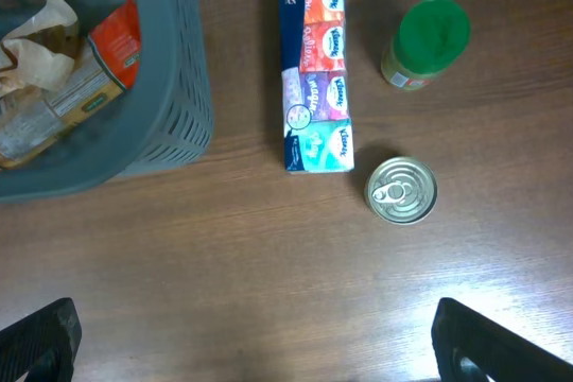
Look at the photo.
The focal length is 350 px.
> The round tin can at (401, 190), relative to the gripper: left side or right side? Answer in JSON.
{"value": "right"}
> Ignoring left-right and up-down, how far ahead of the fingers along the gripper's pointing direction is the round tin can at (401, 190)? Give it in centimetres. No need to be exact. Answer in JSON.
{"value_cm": 28}
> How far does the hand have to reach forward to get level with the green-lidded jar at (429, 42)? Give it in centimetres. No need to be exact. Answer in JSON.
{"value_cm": 29}
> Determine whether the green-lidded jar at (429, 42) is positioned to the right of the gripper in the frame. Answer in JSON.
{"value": true}
